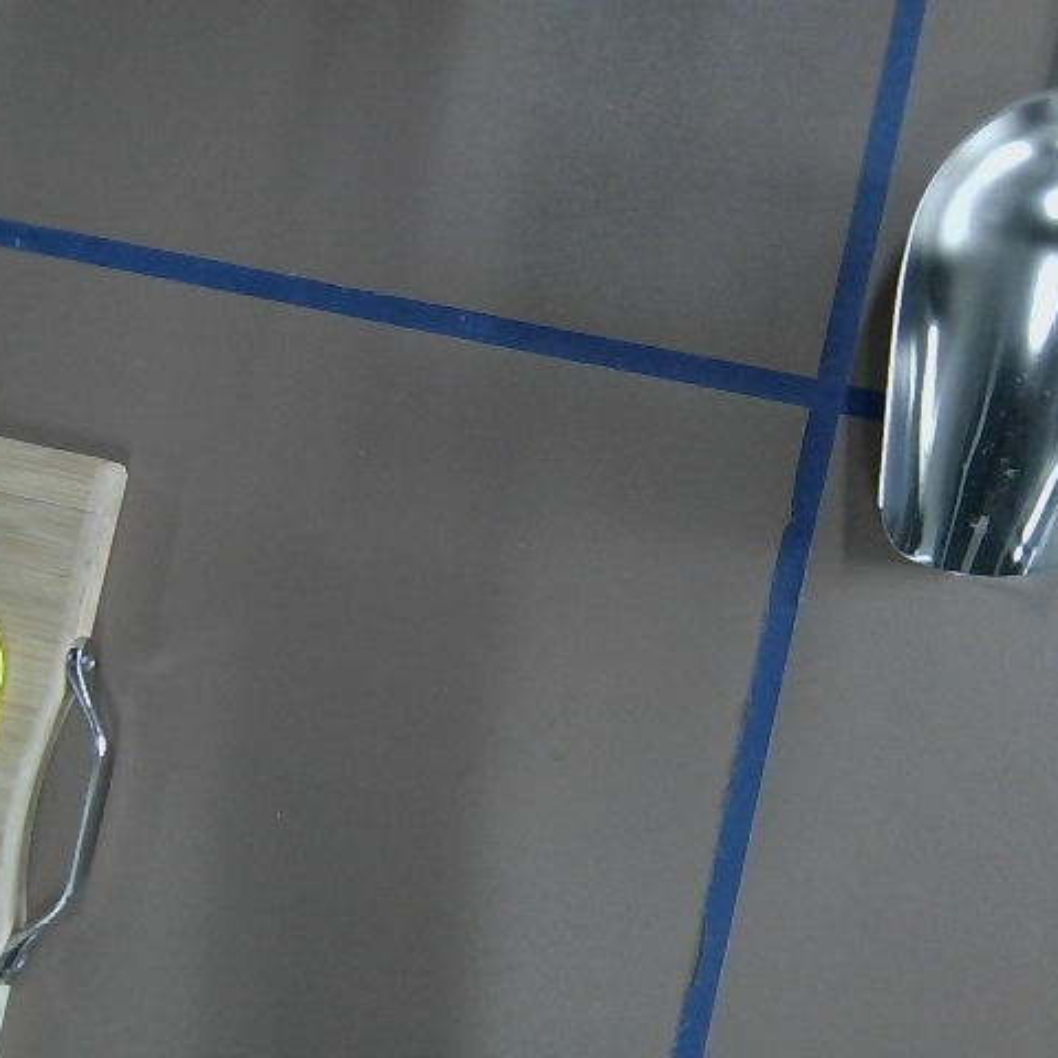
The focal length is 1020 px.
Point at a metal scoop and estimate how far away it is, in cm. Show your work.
Pixel: (1030, 342)
Endpoints: (1024, 100), (1024, 571)
Apparent span = 571 - 100 = 471 px
Physical span ≈ 14.3 cm
Depth = focal length · physical span / apparent span = 1020 · 14.3 / 471 = 31.0 cm
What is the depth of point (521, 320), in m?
0.352
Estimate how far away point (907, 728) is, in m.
0.339
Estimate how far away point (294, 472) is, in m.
0.355
